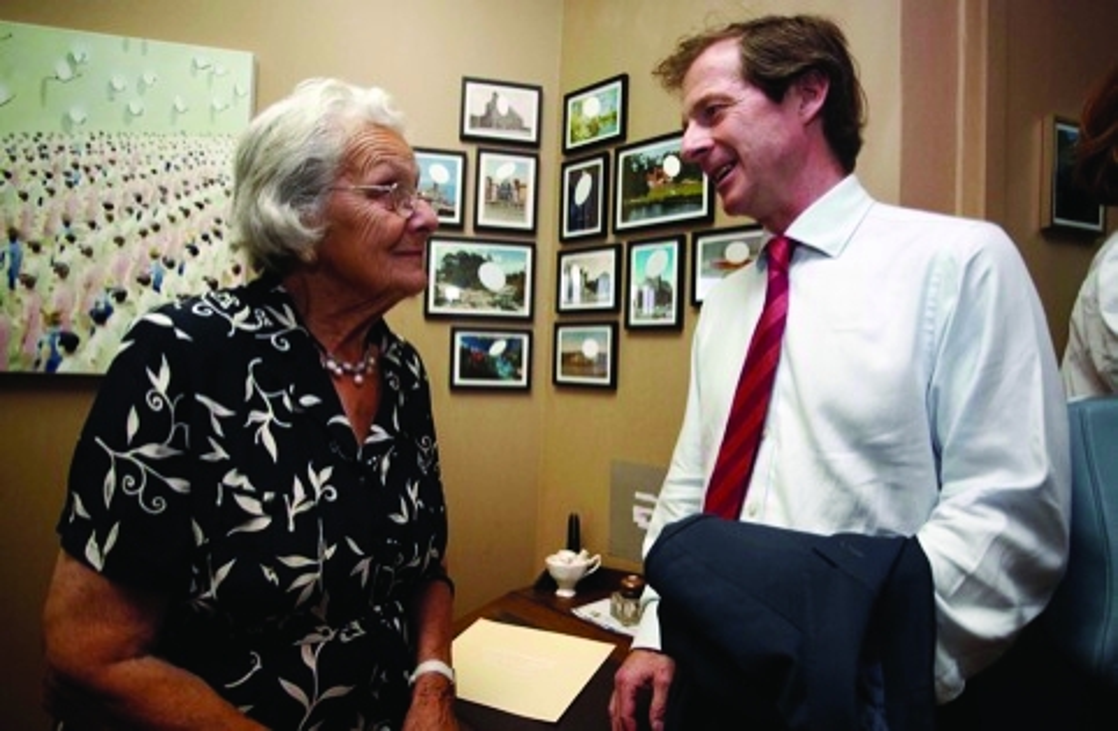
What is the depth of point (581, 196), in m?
2.291
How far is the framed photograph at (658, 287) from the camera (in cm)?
205.9
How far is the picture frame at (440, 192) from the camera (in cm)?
231.4
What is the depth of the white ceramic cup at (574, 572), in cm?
191.9
